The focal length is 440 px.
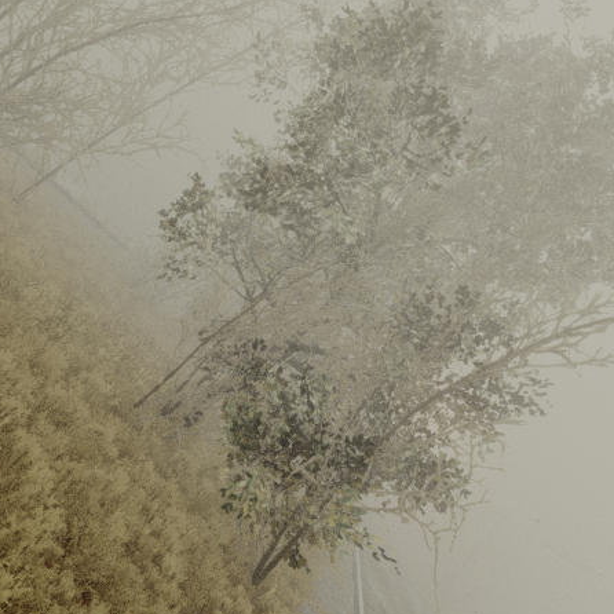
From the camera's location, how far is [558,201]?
11.6 m

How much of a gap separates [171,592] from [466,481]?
249 inches

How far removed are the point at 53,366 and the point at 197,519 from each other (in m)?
4.03

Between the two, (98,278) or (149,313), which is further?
(149,313)

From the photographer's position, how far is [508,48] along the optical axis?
1264 cm

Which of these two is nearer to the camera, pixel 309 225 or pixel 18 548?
pixel 18 548

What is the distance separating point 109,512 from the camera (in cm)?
674

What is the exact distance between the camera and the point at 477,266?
1050 centimetres

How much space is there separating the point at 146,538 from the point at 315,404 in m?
3.35

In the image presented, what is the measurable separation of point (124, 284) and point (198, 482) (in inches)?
657

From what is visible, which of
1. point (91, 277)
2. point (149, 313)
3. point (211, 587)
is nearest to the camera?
point (211, 587)

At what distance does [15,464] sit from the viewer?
222 inches

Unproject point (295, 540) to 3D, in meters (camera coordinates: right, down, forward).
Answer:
(-0.22, 4.36, 8.60)

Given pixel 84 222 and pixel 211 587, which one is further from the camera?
pixel 84 222

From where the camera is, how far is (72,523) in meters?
5.73

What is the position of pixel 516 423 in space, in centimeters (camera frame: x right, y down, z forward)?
(338, 184, 720)

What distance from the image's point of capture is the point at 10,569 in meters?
4.24

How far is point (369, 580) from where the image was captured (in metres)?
20.3

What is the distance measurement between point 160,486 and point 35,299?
200 inches

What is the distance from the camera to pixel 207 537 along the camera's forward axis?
883 cm

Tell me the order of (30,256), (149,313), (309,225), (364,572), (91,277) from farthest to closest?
1. (149,313)
2. (364,572)
3. (91,277)
4. (30,256)
5. (309,225)

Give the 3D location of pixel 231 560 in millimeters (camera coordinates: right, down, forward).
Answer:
(-1459, 4914, 8925)
